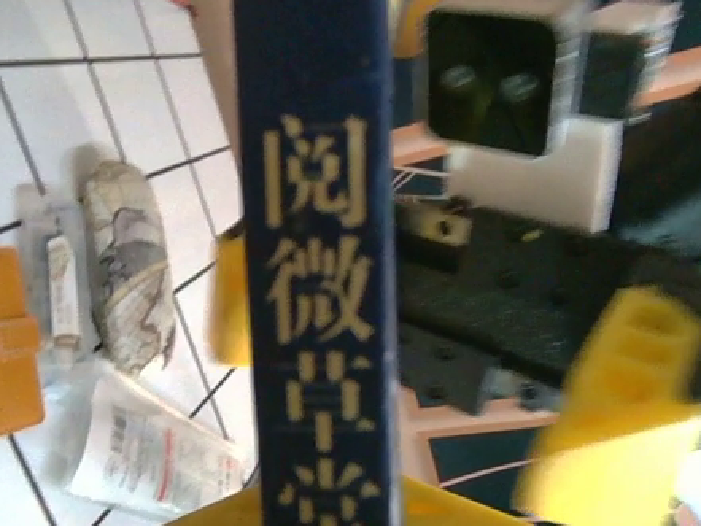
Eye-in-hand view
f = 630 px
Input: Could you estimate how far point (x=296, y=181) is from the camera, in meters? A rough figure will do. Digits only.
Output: 0.05
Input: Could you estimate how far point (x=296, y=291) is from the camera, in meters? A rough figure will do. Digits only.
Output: 0.05
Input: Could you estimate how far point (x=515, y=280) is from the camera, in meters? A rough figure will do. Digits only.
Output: 0.20
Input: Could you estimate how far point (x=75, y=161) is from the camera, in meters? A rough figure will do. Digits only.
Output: 0.45
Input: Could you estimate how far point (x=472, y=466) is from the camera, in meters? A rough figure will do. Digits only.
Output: 0.82
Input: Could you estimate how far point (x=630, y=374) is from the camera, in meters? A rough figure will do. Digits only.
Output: 0.14
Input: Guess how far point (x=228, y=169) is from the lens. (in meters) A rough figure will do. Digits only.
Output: 0.68
